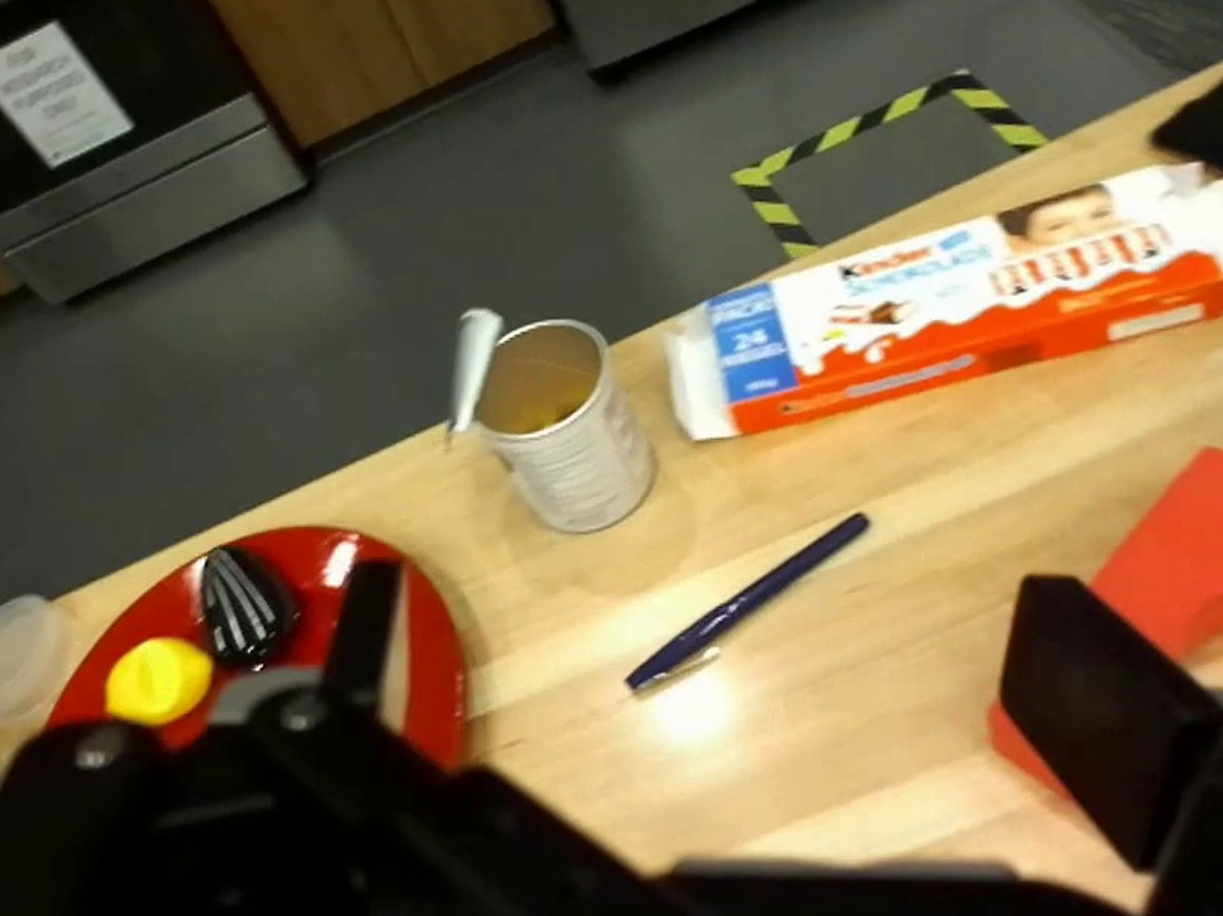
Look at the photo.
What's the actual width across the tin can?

10.1 centimetres

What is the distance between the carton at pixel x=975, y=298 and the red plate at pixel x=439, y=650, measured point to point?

33.2 centimetres

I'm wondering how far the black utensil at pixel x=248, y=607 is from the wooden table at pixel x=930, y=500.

36.8 centimetres

